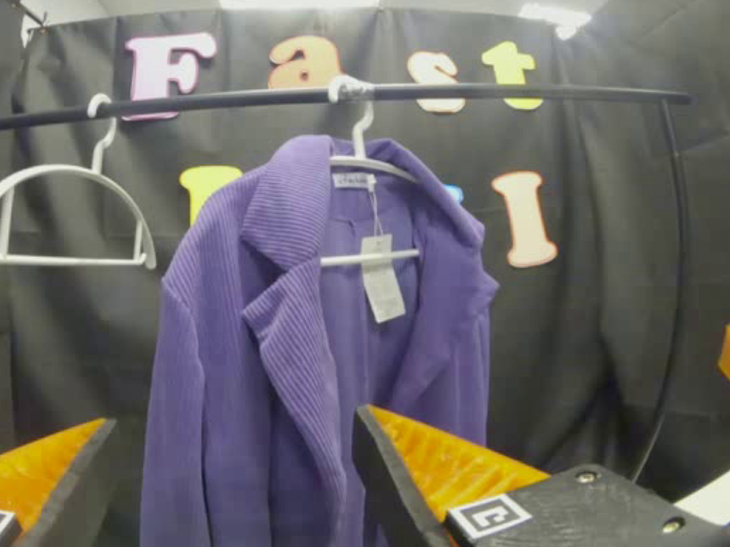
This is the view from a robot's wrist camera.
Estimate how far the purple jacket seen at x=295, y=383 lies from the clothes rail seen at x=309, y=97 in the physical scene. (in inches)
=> Estimated: 12.0 inches.
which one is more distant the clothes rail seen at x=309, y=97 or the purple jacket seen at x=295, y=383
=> The clothes rail is the farther one.
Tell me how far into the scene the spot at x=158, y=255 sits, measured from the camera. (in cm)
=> 102.7 centimetres.
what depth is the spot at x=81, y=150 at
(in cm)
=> The camera is 96.9 centimetres from the spot at x=81, y=150.
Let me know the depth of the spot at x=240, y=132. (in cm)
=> 104.9 centimetres or so.
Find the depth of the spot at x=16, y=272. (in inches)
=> Somewhere near 34.5 inches.
